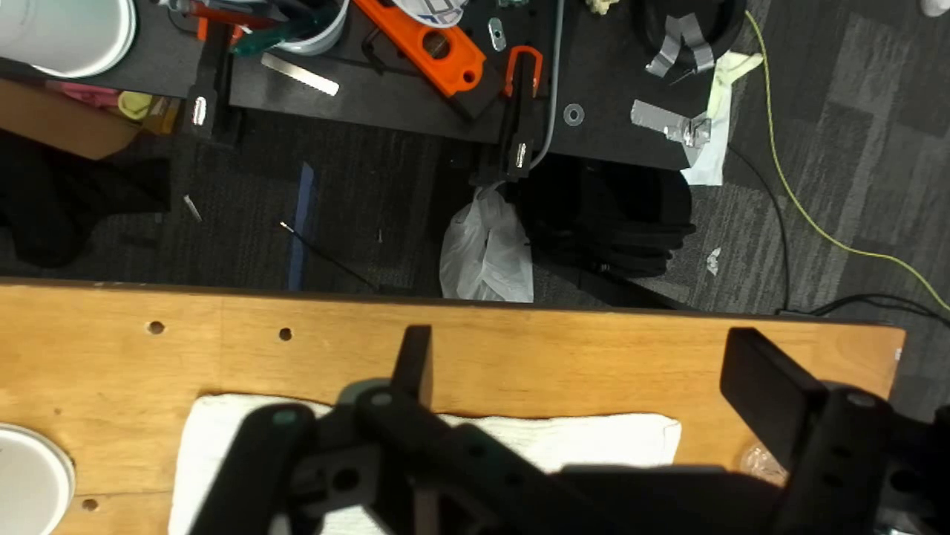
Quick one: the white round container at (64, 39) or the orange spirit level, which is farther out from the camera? The orange spirit level.
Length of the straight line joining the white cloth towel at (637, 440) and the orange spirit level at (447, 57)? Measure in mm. Roughly 344 millimeters.
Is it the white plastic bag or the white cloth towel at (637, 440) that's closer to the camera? The white cloth towel.
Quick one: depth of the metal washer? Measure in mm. Roughly 468 millimeters.
